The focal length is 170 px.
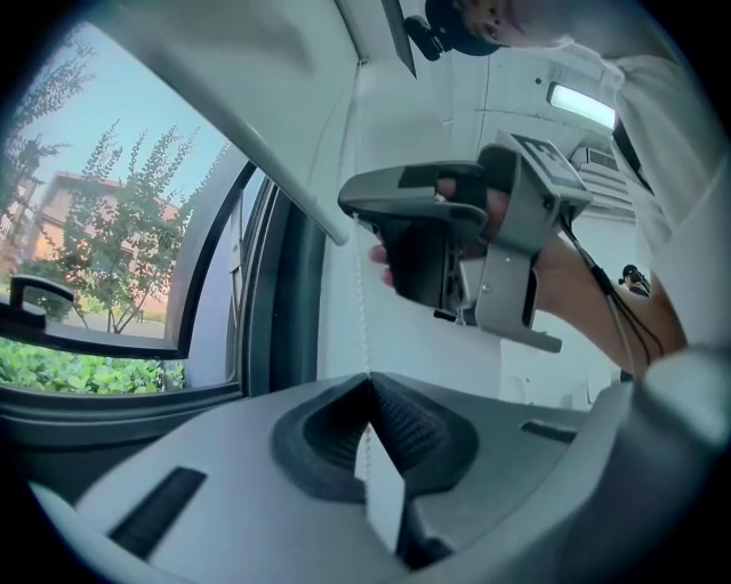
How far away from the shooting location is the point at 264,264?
0.188 m

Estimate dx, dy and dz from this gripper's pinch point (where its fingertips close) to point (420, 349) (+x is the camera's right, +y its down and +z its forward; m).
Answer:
(0.055, 0.016, 0.079)

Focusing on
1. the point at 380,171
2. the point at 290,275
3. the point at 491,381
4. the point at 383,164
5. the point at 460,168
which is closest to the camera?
the point at 460,168

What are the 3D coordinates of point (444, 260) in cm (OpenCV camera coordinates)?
(6.3, -2.4, 13.0)

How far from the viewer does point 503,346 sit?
0.162 meters

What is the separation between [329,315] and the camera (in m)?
0.235

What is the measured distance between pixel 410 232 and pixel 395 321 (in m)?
0.110

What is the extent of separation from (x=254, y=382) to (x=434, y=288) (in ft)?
0.687

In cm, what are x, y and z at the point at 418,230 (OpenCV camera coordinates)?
(4.4, -5.0, 13.8)

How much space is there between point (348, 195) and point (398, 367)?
18.7cm

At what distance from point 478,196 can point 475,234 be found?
0.026 metres

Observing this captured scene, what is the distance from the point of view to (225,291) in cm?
25.2

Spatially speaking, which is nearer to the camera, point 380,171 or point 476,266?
point 476,266

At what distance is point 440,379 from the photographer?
174 millimetres

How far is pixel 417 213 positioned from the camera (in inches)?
4.26

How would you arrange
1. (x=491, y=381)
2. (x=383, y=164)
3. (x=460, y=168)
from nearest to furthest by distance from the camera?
(x=460, y=168) < (x=491, y=381) < (x=383, y=164)

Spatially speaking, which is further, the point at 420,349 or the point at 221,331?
the point at 221,331

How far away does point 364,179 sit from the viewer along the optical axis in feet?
0.376

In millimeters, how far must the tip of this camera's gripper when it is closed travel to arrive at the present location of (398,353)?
94

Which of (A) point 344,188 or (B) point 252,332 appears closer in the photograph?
(A) point 344,188

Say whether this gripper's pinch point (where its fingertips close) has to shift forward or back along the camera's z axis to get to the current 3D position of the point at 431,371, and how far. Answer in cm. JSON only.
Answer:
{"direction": "forward", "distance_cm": 7.0}

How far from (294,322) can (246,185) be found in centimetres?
32.6

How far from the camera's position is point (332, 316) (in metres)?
0.233

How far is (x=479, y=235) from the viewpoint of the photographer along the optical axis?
0.102 m

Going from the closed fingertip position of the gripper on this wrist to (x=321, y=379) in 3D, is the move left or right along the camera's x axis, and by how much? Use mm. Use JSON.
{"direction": "left", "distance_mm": 70}

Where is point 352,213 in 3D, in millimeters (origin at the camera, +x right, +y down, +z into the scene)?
(-12, -63, 134)

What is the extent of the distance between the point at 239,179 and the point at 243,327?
0.320 m
